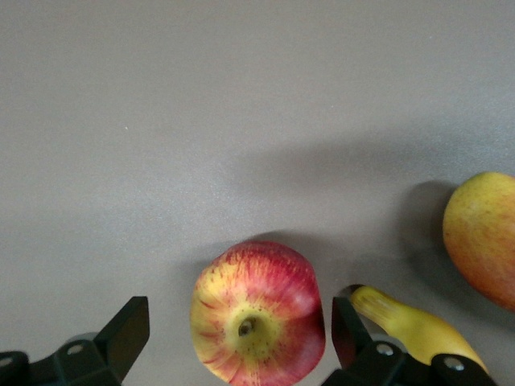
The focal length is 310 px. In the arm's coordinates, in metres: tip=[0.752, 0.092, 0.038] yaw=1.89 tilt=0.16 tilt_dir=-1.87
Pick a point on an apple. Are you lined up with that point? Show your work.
Apple: at (256, 318)
Spot straight below the gripper: (240, 314)
Error right in the picture ~ 0.012 m
Error up in the picture ~ 0.007 m
Picture right, in the arm's axes = (cos(yaw), sin(yaw)) = (cos(1.89), sin(1.89)) = (-0.314, 0.949)
Picture up, in the arm's axes = (-sin(yaw), cos(yaw)) = (-0.949, -0.314)
Move = error right * picture right + error up * picture up = 0.012 * (-0.314, 0.949) + 0.007 * (-0.949, -0.314) = (-0.010, 0.009) m
Goal = tip + move = (0.752, 0.092) + (-0.010, 0.009) = (0.742, 0.101) m
Length of the move = sqrt((-0.010)**2 + 0.009**2) = 0.013 m
Lined up (within 0.02 m)? 0.013 < 0.02, so yes
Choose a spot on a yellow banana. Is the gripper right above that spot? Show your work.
Yellow banana: at (426, 335)
Spot straight below the gripper: (240, 314)
Error right in the picture ~ 0.098 m
Error up in the picture ~ -0.016 m
Picture right, in the arm's axes = (cos(yaw), sin(yaw)) = (cos(1.89), sin(1.89)) = (-0.314, 0.949)
Picture up, in the arm's axes = (-sin(yaw), cos(yaw)) = (-0.949, -0.314)
Move = error right * picture right + error up * picture up = 0.098 * (-0.314, 0.949) + (-0.016) * (-0.949, -0.314) = (-0.016, 0.098) m
Goal = tip + move = (0.752, 0.092) + (-0.016, 0.098) = (0.736, 0.190) m
Length of the move = sqrt((-0.016)**2 + 0.098**2) = 0.099 m
Lined up (within 0.02 m)? 0.099 >= 0.02, so no
